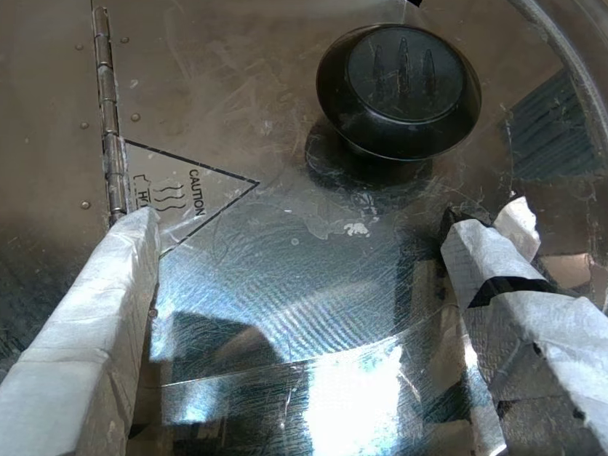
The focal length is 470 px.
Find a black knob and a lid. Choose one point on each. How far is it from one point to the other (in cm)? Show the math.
Black knob: pixel (398, 92), depth ≈ 8.5 cm
Lid: pixel (267, 281), depth ≈ 9.5 cm
Offset across the image ≈ 4.3 cm
Depth offset = 9.5 − 8.5 = 1.0 cm
Distance = √(offset across the image² + depth offset²) = √(4.3² + 1.0²) = 4.4 cm
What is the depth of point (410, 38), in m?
0.090
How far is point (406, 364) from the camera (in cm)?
8.9
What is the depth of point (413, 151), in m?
0.085
